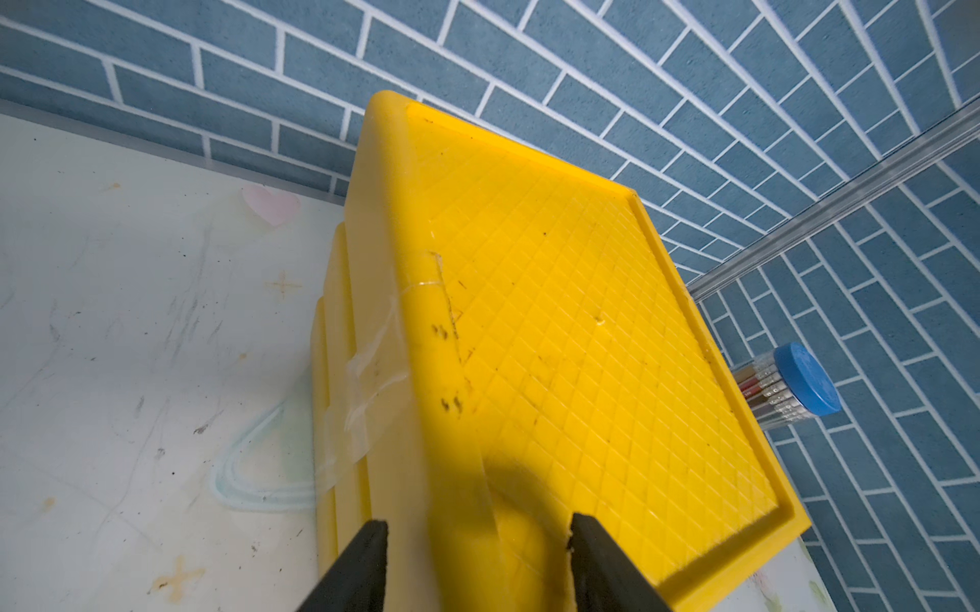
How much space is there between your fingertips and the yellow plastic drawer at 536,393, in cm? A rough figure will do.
4 cm
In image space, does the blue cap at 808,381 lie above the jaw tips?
yes
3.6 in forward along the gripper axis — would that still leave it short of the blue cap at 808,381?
yes
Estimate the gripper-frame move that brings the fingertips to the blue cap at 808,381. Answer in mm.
right 301 mm, down 93 mm and forward 195 mm
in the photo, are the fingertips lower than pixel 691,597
no
